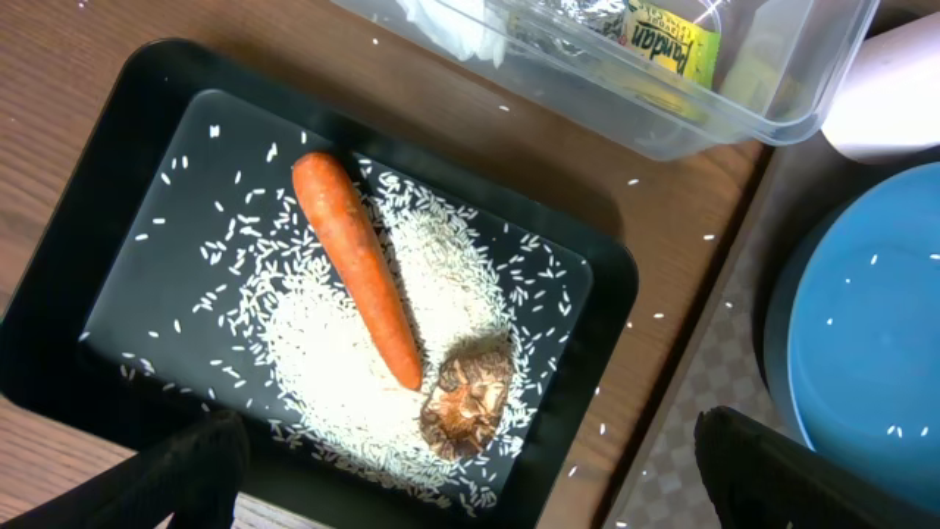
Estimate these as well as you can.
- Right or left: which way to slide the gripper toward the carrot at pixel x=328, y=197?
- Left.
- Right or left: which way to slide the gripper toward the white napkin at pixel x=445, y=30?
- Left.
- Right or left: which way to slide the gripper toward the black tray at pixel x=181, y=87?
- Left.
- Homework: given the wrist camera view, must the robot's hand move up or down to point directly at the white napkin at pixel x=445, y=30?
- Up.
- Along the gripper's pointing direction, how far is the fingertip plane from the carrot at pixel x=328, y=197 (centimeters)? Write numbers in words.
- Sixteen centimetres.
